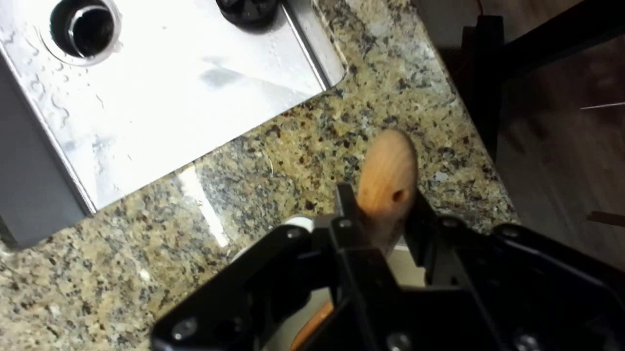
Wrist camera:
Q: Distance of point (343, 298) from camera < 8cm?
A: No.
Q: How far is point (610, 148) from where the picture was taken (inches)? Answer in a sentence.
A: The distance from the camera to point (610, 148) is 48.5in.
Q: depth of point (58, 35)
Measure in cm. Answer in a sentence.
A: The range from the camera to point (58, 35) is 51.4cm.
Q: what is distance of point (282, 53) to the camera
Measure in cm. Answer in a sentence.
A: The camera is separated from point (282, 53) by 51.3cm.
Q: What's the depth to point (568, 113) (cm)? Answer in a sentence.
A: The estimated depth of point (568, 113) from the camera is 122.8cm.
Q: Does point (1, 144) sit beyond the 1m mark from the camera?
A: No.
